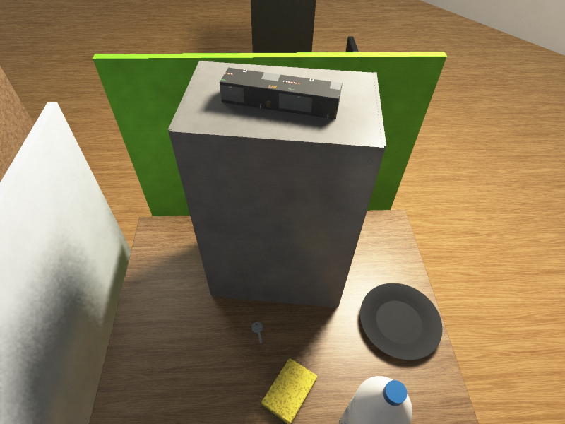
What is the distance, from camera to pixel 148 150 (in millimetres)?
1069

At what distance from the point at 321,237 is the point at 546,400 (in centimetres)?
134.9

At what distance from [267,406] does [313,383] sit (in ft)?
0.361

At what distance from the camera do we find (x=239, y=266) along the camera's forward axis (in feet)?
2.749

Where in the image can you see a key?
[258,329]

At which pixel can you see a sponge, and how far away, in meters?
[289,391], 0.793 meters

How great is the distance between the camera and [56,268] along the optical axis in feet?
2.648

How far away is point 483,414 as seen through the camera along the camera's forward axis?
140.8 cm

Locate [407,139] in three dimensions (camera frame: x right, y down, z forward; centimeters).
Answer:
(35.6, -20.7, 108.8)

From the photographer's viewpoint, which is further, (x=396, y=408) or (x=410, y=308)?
(x=410, y=308)

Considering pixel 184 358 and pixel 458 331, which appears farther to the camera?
pixel 458 331

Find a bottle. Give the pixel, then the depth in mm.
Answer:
(378, 403), 550 mm

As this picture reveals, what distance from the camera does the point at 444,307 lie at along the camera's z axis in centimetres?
168.2

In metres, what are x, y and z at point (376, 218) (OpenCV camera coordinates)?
(0.278, 0.020, 1.132)

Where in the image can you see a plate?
(401,321)

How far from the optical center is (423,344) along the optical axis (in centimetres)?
87.9

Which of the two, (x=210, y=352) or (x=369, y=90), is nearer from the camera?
(x=369, y=90)

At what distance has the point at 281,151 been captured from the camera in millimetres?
574

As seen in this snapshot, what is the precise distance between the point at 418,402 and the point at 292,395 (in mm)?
270

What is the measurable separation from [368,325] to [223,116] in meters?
0.598

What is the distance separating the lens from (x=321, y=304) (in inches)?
36.90
